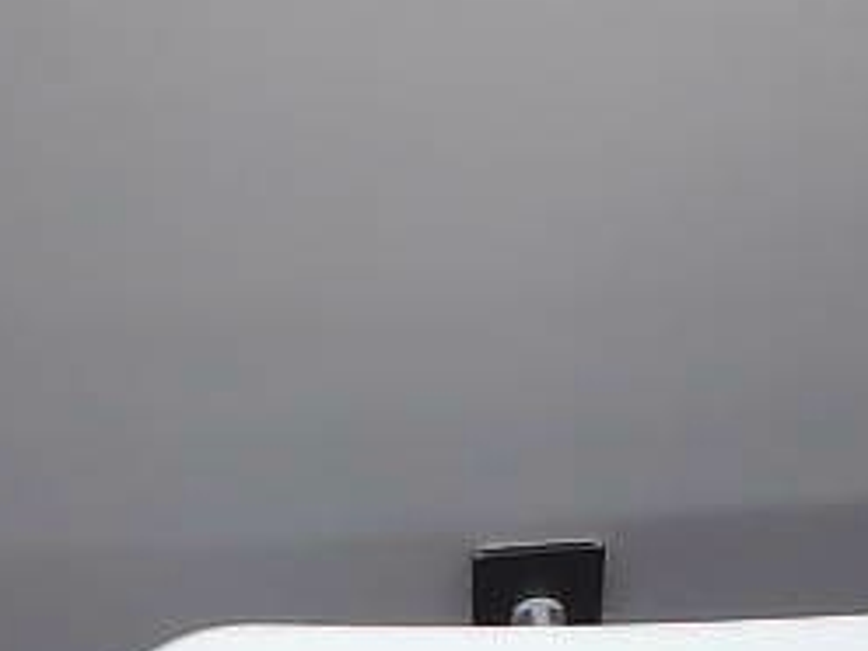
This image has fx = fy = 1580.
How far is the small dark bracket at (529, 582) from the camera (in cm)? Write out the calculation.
Real span ≈ 8.8 cm
Endpoints: (470, 582), (603, 582)
Span in pixels = 603 - 470 = 133 px
Distance from the camera = focal length * real span / span in pixels = 1580 * 8.8 / 133 = 104.5 cm
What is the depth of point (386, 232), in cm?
88.3
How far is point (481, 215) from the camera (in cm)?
88.3
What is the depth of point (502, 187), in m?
0.875
